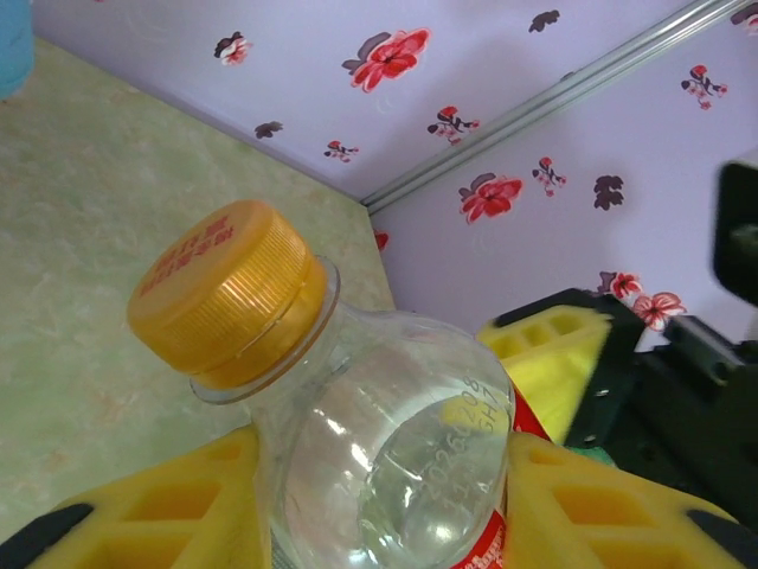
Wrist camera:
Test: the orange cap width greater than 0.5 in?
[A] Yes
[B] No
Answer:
A
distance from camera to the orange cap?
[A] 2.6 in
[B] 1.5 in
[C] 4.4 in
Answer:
A
